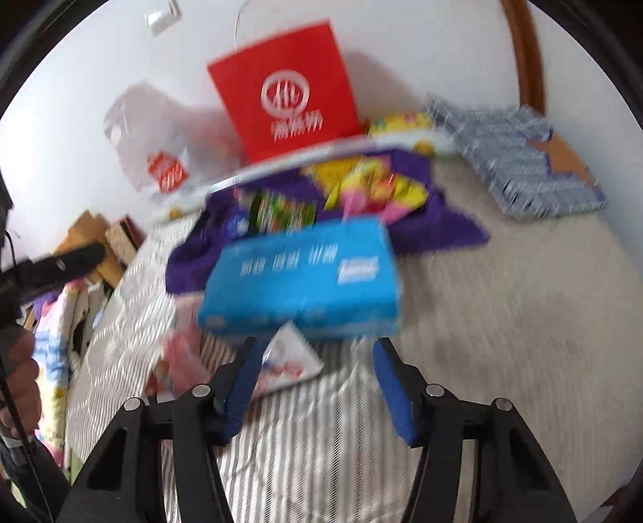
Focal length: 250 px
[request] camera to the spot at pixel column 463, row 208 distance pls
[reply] 0.261 m.
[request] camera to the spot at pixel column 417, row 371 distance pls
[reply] 0.087 m.
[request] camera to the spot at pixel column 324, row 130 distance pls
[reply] 0.383 m.
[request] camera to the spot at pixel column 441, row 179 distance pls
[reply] 0.312 m.
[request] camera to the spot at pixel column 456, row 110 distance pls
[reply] 0.293 m.
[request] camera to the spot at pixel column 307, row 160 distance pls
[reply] 0.371 m.
